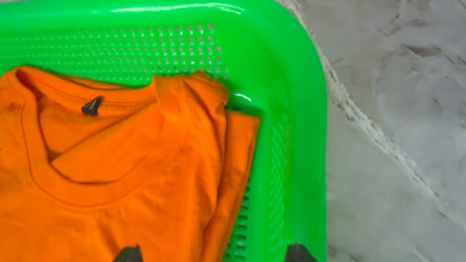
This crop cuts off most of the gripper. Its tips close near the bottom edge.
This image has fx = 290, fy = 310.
L/R of the orange t-shirt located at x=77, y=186 w.r.t. gripper: Left
fingers to the orange t-shirt forward along the tool axis: 4 inches
